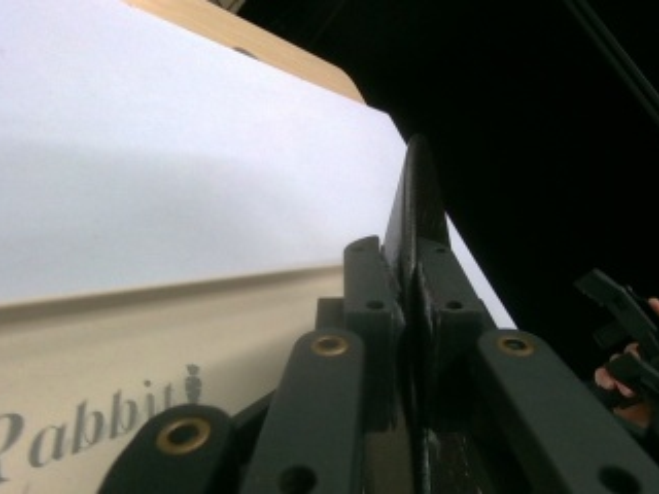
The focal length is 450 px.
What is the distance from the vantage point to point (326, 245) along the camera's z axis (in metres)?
0.359

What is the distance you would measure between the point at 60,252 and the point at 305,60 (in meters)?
0.489

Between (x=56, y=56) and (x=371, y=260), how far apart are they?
0.250 m

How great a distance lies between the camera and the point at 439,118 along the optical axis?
140.1cm

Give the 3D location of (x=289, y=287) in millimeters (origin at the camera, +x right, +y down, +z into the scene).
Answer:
(-26, 26, 294)

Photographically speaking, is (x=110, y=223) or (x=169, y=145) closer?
(x=110, y=223)

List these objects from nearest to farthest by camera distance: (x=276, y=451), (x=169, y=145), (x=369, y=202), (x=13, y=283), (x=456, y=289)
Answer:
(x=276, y=451) < (x=456, y=289) < (x=13, y=283) < (x=169, y=145) < (x=369, y=202)

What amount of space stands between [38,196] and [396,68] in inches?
55.24

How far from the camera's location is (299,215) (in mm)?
355

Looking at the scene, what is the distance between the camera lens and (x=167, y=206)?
26.1 cm

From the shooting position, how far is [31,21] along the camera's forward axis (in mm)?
261

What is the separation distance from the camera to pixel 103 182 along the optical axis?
0.238 metres

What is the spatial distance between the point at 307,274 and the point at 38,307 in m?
0.164

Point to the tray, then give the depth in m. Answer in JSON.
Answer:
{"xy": [68, 340], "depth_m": 0.181}

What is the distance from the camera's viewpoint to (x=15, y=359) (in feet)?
0.539

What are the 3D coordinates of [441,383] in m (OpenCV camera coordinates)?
(0.020, 0.024, 0.078)

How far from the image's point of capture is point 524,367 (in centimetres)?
6.5

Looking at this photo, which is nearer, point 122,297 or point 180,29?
point 122,297
